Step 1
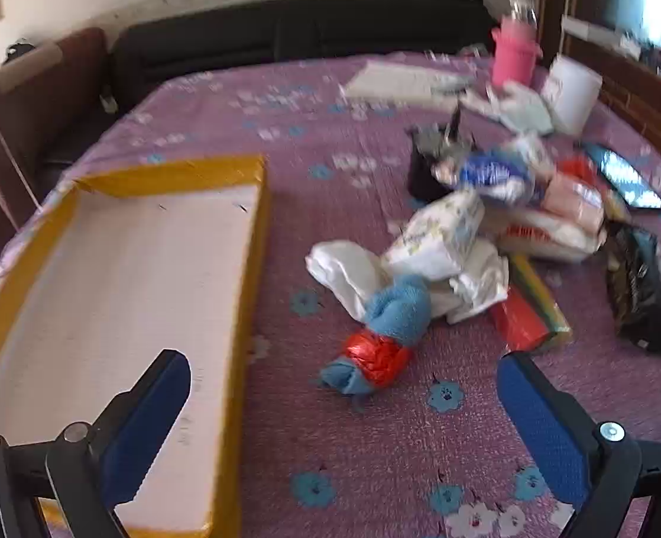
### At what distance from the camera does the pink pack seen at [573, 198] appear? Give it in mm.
257 millimeters

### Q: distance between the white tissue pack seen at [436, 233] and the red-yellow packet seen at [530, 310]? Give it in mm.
88 millimeters

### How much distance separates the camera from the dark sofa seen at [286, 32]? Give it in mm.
1298 millimeters

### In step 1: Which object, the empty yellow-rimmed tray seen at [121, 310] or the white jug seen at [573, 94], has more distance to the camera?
the white jug

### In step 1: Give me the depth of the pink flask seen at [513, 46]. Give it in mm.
491 millimeters

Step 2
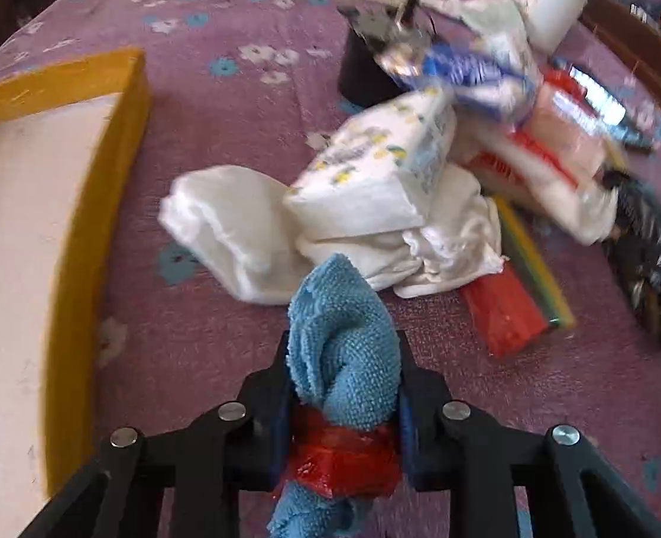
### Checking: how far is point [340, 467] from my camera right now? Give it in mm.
75 millimeters

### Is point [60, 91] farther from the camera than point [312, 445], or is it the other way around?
point [60, 91]

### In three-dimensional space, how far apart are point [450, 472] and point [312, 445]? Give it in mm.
33 millimeters

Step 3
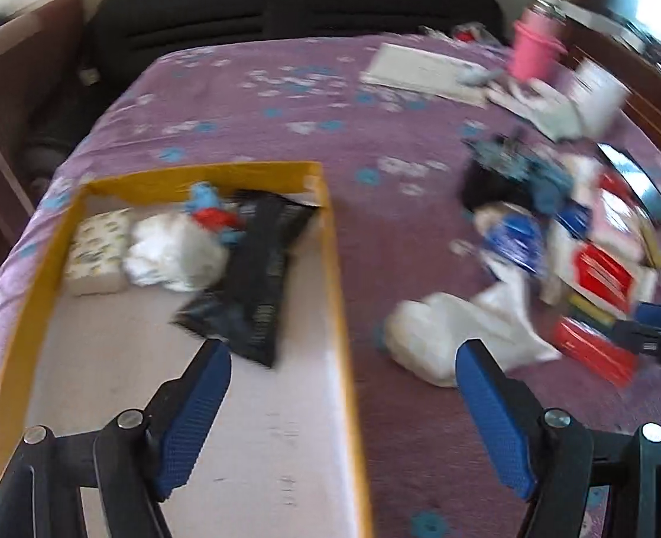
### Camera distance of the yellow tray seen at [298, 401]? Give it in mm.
212 millimeters

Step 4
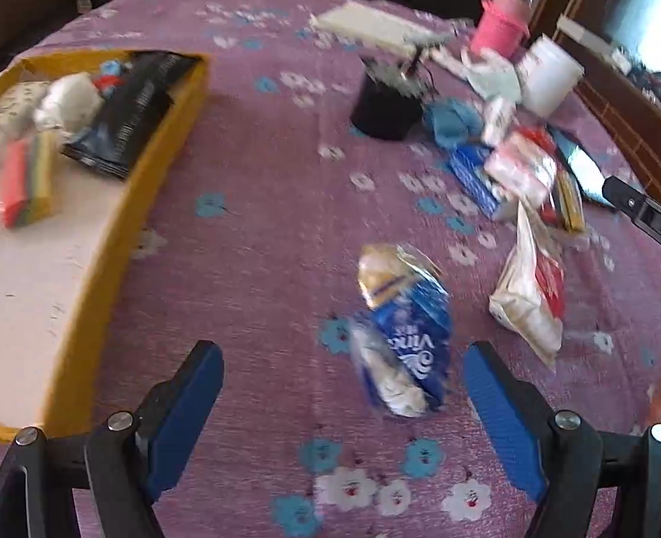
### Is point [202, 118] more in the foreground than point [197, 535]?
nope

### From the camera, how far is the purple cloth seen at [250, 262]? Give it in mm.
205 millimeters

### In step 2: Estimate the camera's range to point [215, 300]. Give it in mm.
152 millimeters

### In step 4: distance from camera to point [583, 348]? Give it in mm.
215 millimeters

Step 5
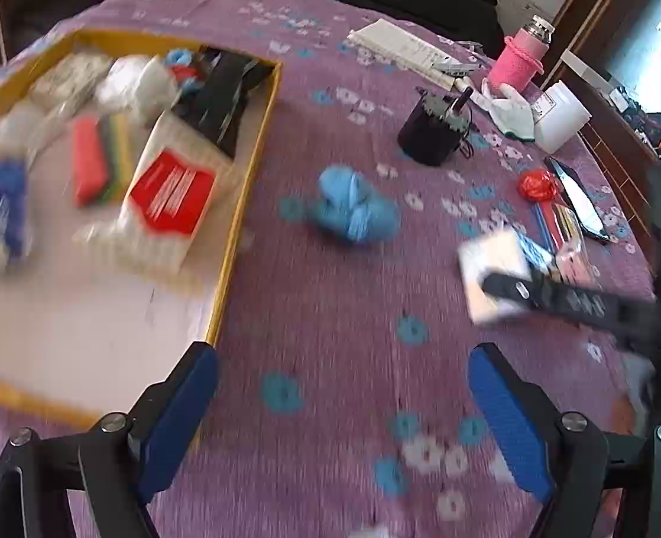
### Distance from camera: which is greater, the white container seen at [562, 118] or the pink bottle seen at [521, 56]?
the pink bottle

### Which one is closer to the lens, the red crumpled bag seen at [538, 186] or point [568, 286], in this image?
point [568, 286]

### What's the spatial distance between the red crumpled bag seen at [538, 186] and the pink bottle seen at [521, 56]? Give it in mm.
363 millimeters

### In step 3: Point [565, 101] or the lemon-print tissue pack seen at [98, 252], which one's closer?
the lemon-print tissue pack seen at [98, 252]

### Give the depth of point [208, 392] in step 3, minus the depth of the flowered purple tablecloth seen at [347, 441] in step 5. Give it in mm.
-77 millimeters

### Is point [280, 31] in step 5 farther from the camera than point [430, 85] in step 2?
yep

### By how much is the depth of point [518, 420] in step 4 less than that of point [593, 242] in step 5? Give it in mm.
328 millimeters

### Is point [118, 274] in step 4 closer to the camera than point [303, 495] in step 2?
nope

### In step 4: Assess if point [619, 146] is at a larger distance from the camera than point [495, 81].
yep

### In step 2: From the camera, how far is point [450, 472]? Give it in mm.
64 millimeters

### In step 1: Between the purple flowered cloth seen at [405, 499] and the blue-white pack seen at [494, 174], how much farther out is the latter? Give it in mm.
81 millimeters

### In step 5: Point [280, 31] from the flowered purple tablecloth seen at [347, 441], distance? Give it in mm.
516 millimeters

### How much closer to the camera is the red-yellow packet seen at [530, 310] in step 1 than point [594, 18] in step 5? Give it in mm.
752 millimeters

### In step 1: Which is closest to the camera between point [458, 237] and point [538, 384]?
point [538, 384]

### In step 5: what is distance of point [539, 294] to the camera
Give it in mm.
182 millimeters

